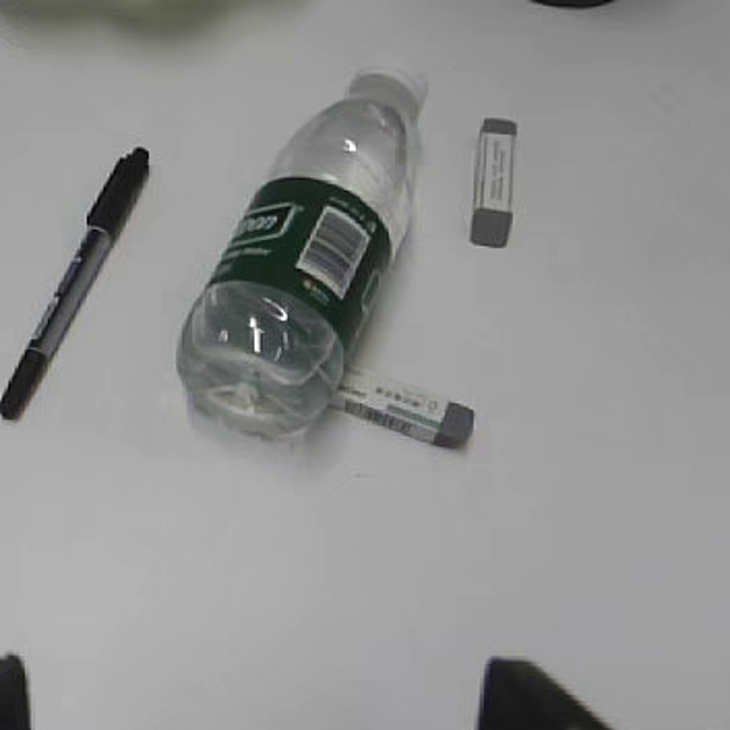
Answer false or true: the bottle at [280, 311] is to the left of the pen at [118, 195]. False.
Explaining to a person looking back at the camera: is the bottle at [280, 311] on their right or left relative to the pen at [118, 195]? Left.
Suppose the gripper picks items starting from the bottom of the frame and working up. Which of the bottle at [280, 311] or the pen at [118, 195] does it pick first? The bottle.
